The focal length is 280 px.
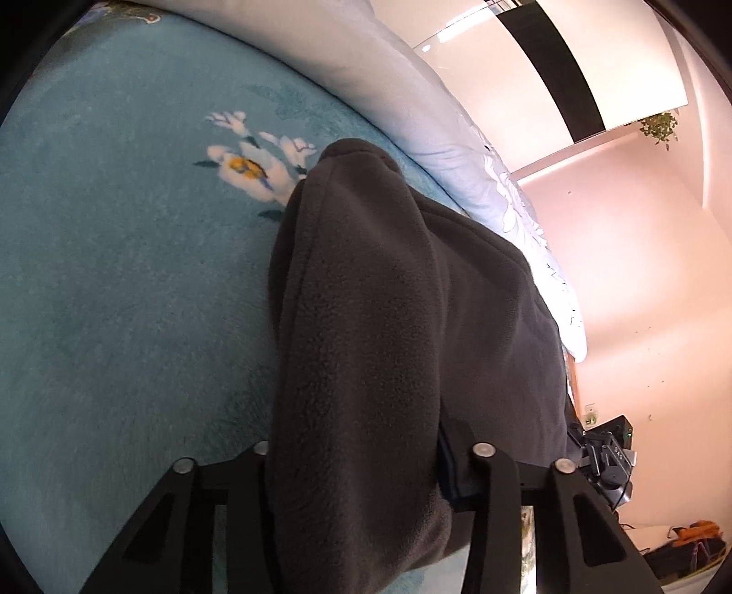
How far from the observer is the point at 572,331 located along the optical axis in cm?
72.4

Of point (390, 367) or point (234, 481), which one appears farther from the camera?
point (390, 367)

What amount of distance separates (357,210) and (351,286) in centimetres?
3.9

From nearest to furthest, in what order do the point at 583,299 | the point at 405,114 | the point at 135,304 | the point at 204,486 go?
the point at 204,486, the point at 135,304, the point at 405,114, the point at 583,299

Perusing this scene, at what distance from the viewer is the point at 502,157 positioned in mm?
1442

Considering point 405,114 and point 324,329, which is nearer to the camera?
point 324,329

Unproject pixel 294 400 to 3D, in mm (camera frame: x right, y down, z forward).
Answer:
(-21, 22, 72)

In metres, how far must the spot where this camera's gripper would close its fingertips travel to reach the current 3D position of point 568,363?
1.05

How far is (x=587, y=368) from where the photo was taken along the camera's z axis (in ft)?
5.49

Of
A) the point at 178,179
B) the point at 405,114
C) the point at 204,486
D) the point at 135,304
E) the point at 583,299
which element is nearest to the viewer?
the point at 204,486

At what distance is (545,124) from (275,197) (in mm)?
1870

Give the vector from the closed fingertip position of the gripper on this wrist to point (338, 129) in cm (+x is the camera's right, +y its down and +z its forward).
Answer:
(-3.1, -22.0, 9.5)

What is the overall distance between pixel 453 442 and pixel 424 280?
0.203 ft

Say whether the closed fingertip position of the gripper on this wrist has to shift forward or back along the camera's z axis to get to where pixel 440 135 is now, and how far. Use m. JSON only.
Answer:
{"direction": "forward", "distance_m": 0.165}

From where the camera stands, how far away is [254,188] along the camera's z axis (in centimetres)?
14.4

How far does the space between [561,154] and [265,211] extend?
3.80 metres

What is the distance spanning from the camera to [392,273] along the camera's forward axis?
0.10m

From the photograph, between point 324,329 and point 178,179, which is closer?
point 324,329

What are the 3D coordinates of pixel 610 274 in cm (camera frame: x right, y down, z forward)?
(206.2, -39.4, 173.2)

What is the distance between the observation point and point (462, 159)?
0.32 meters

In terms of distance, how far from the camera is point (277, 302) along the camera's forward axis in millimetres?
133

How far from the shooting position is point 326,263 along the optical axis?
91 mm

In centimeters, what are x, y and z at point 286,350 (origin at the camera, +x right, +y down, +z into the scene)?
(-2.4, 0.9, 7.9)

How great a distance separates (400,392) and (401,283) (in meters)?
0.04

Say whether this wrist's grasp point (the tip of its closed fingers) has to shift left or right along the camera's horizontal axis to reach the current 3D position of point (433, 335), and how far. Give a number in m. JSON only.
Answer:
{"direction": "right", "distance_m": 0.023}

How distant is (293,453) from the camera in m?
0.07

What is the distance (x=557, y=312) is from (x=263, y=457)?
766 millimetres
